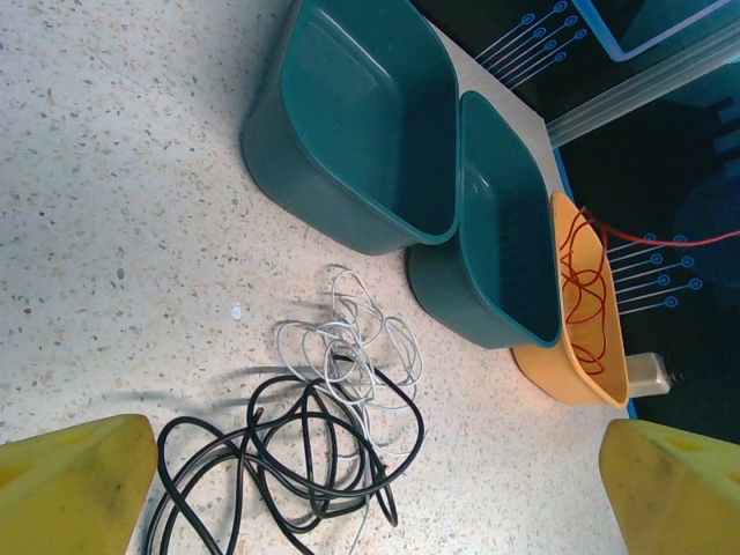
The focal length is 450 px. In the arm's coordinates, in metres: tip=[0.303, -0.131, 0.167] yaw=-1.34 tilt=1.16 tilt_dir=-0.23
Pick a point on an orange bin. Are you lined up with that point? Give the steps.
Orange bin: pixel (553, 369)
Spot straight below the gripper: (115, 475)
Gap right in the picture ≈ 0.362 m
Gap up in the picture ≈ 0.118 m
Picture right, in the arm's axes = (cos(yaw), sin(yaw)) = (cos(-1.34), sin(-1.34)) = (0.229, -0.973)
Picture up, in the arm's axes = (-sin(yaw), cos(yaw)) = (0.973, 0.229)
Move = gap right · picture right + gap up · picture up = 0.362 · (0.229, -0.973) + 0.118 · (0.973, 0.229) = (0.198, -0.325) m
Goal = tip + move = (0.303, -0.131) + (0.198, -0.325) = (0.501, -0.456) m
Length of the move = √(0.198² + (-0.325)²) = 0.381 m
Lined up (within 0.02 m)? 0.381 ≥ 0.02, so no
